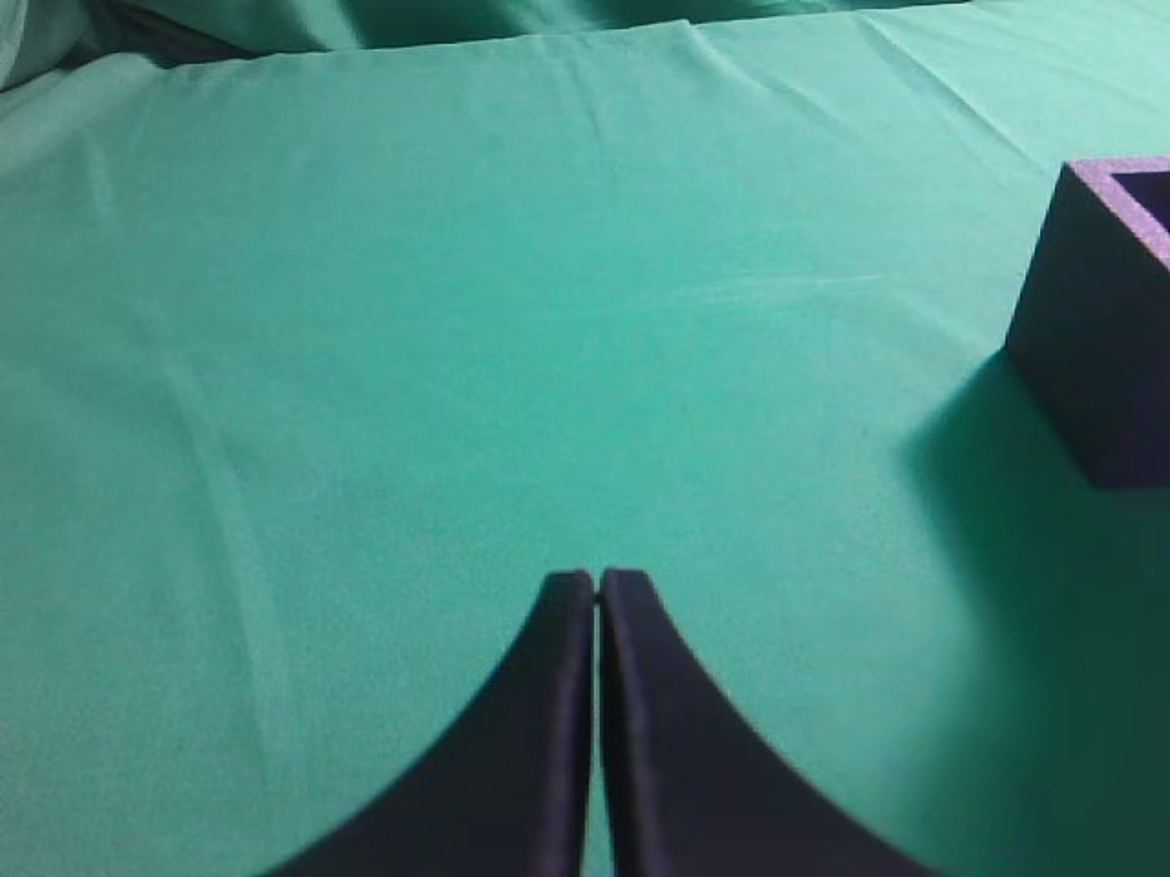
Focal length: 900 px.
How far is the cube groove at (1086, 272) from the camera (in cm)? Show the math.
Real span: about 10.5 cm
Endpoints: (1086, 161), (1086, 477)
Span in the image = 477 - 161 = 316 px
Depth = focal length * real span / span in the image = 900 * 10.5 / 316 = 29.9 cm
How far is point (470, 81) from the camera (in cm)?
57.7
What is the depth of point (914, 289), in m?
0.39
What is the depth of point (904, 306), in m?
0.38
